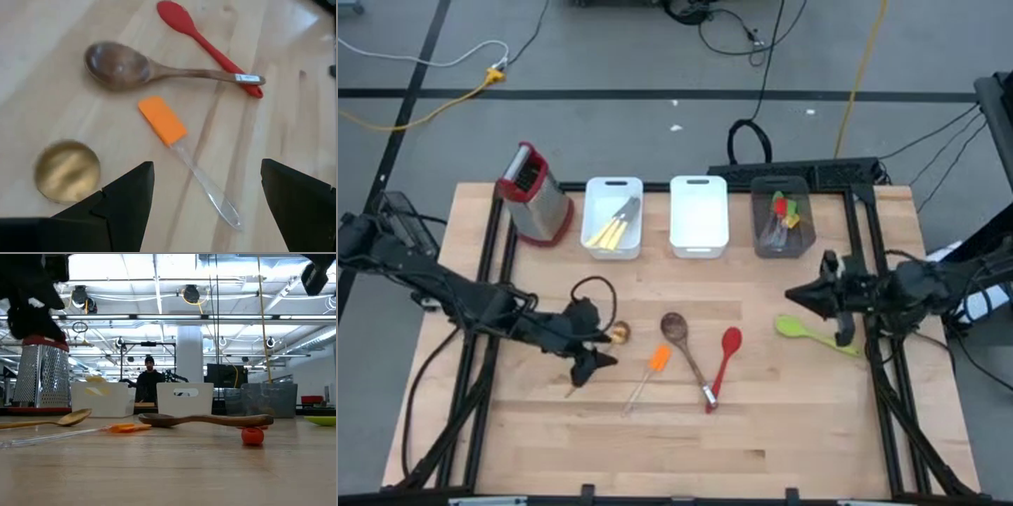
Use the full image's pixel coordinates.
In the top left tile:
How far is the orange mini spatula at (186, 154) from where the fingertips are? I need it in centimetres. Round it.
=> About 14cm.
